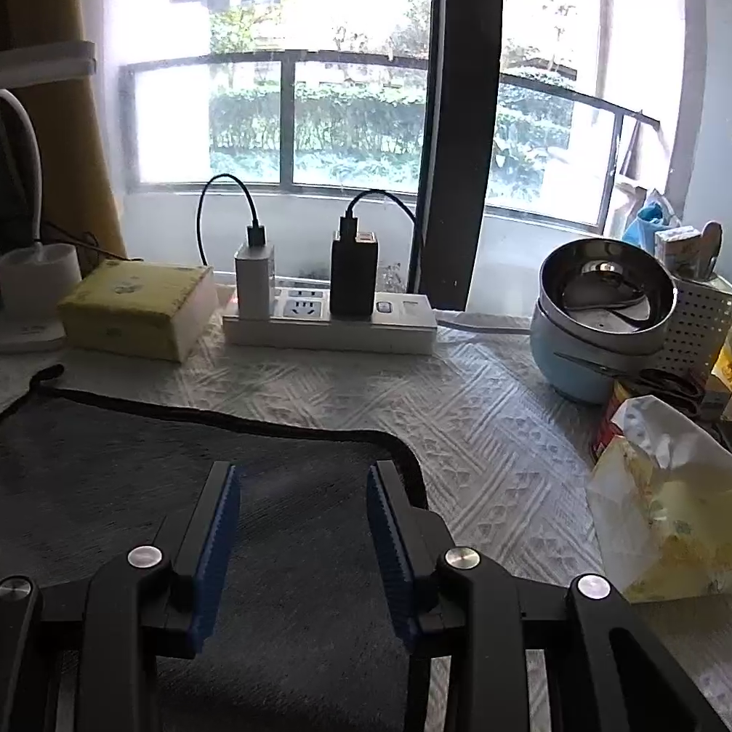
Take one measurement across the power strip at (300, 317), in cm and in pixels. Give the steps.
Real span ≈ 19.1 cm
Edges: (222, 314), (436, 324)
Span in pixels = √((436 - 222)² + (324 - 314)²) = 214 px
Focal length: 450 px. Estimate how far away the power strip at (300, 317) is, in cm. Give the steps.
Distance = focal length · real span / span in pixels = 450 · 19.1 / 214 = 40.2 cm
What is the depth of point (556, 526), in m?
0.228
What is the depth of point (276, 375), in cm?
36.2
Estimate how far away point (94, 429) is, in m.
0.288
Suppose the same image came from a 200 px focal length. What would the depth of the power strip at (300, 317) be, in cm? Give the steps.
Distance = focal length · real span / span in pixels = 200 · 19.1 / 214 = 17.9 cm
